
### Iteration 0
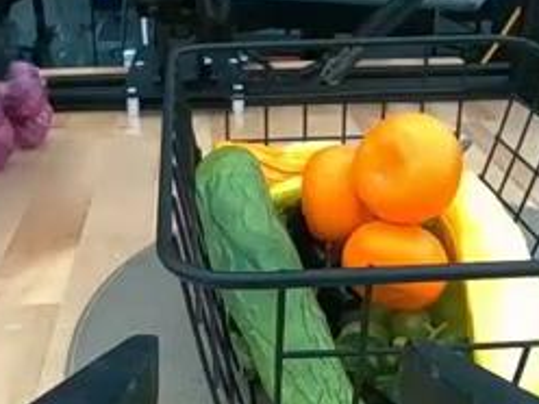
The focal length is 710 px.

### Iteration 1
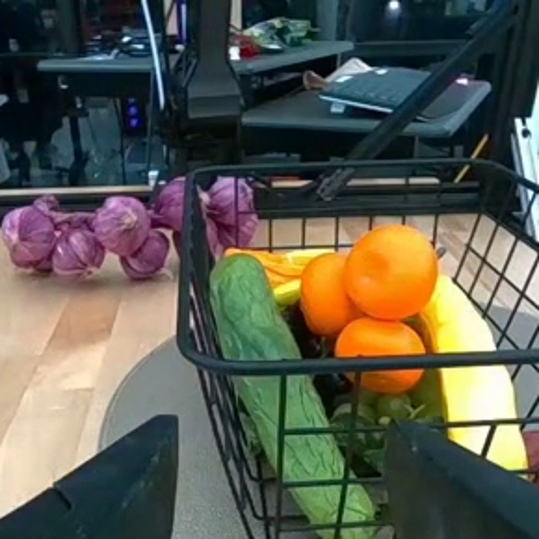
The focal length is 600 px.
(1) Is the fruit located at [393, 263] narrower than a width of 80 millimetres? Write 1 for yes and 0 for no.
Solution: 1
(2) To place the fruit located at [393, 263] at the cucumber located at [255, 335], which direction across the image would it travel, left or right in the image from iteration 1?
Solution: left
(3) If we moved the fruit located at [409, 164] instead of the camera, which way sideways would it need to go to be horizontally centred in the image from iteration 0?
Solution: left
